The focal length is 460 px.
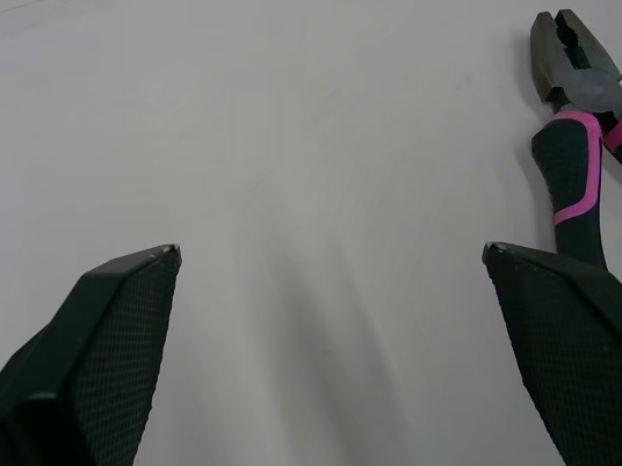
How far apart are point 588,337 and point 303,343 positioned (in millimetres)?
111

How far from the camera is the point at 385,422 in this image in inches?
5.99

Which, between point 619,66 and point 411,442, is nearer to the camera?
point 411,442

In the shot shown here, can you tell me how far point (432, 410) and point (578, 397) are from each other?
85mm

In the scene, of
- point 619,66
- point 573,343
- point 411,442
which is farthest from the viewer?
point 619,66

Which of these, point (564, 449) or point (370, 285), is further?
point (370, 285)

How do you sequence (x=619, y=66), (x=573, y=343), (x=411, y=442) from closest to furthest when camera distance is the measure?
(x=573, y=343), (x=411, y=442), (x=619, y=66)

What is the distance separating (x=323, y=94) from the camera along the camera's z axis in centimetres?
21.3

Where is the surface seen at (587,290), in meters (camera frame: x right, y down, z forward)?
(0.042, 0.009, 0.071)

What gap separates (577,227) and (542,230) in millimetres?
18

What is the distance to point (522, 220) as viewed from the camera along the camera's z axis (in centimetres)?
17.7

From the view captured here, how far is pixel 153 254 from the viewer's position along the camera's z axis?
0.090m

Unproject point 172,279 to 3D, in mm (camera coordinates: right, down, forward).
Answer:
(-31, 10, 101)

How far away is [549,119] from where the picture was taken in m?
0.192

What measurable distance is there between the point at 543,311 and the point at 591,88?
0.141m

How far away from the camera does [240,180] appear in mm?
199

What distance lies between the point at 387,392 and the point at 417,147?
0.100m

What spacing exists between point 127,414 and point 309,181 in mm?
135

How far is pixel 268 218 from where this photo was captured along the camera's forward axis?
0.622 ft

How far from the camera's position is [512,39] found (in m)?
0.214

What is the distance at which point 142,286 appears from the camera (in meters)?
0.080

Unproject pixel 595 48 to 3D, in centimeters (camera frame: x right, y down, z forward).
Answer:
(11.7, -7.6, 18.6)
